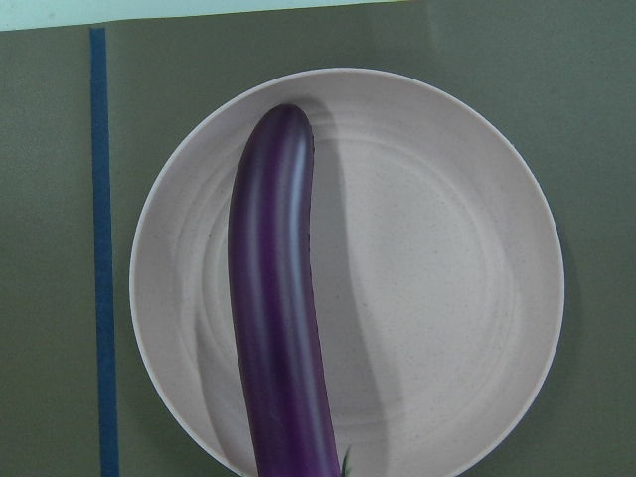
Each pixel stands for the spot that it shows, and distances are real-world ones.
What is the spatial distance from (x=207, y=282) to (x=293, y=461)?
0.350 feet

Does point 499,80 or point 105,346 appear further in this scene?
point 499,80

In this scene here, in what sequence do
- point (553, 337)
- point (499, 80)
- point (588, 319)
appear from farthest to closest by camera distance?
point (499, 80) > point (588, 319) > point (553, 337)

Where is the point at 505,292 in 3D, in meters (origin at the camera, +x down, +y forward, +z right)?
(0.029, 0.265, 0.107)

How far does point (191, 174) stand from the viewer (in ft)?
0.85

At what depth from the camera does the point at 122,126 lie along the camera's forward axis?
0.28 m

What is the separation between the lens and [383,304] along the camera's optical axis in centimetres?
26.6

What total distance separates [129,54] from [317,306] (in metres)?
0.20

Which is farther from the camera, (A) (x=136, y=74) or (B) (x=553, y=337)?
(A) (x=136, y=74)

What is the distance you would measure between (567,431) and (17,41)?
16.08 inches

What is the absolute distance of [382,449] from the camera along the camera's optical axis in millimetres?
249

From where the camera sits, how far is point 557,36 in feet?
0.98

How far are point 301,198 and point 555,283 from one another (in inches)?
5.70

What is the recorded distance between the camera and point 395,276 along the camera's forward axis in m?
0.27

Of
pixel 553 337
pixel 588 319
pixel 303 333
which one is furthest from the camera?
pixel 588 319

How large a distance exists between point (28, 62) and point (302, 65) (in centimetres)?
17.2

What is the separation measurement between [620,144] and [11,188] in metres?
0.38

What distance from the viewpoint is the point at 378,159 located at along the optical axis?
27.9 centimetres

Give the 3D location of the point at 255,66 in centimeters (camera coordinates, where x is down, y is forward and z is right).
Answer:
(-11.0, 29.1, -3.9)

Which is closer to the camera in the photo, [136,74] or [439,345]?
[439,345]

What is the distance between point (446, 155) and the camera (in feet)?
0.90

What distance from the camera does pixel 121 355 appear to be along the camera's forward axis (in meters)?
0.26

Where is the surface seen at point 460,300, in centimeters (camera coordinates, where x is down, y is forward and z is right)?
(3.4, 26.7, 8.2)
